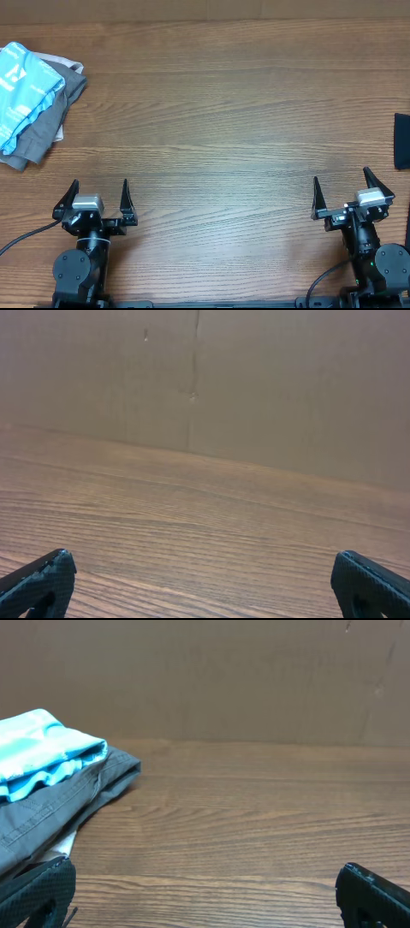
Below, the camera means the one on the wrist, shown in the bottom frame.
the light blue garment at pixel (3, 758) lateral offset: 9.2 in left
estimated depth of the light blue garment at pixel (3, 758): 12.3 in
